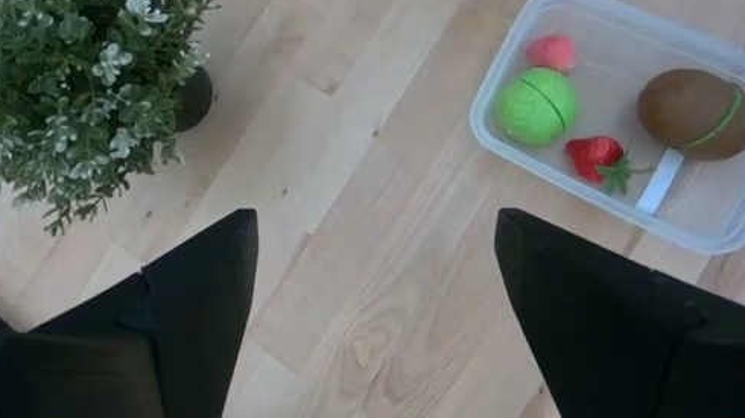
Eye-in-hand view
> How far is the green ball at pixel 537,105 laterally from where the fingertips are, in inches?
4.8 in to the right.
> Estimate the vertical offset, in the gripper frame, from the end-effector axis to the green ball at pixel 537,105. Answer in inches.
1.1 in down.
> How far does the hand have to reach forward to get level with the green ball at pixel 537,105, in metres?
0.219 m.
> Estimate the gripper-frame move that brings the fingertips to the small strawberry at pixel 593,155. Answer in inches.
6.3 in to the right; 2.3 in down; 8.2 in forward.
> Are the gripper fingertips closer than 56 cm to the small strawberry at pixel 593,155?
Yes.
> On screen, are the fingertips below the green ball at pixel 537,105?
Yes.
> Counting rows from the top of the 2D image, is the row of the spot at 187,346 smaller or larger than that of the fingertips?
Larger.
